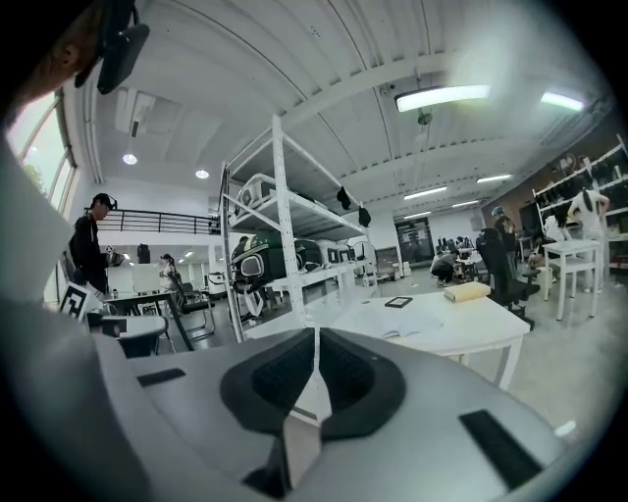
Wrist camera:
### Determine the distance from the surface at (308, 116) to the surface at (367, 287). In m, please.
Around 2.33m.

### Estimate the distance from the camera to the surface at (365, 142). In m, please.
Estimated at 2.01m.

### Which object has the greater depth, the surface at (336, 269) or the surface at (367, 287)?
My answer is the surface at (367, 287).

### Now determine: the surface at (263, 242) or the surface at (308, 116), which is farther from the camera?
Probably the surface at (308, 116).

### How far is the surface at (394, 171) from me, looking through this camera? In m, please.
I'd estimate 2.77m.

### How far is the surface at (320, 310) from where the picture was taken? In m, please.
The camera is 1.38m from the surface at (320, 310).

### Straight-line distance, the surface at (394, 171) to the surface at (365, 142)? In m, please.
Looks like 1.19m.

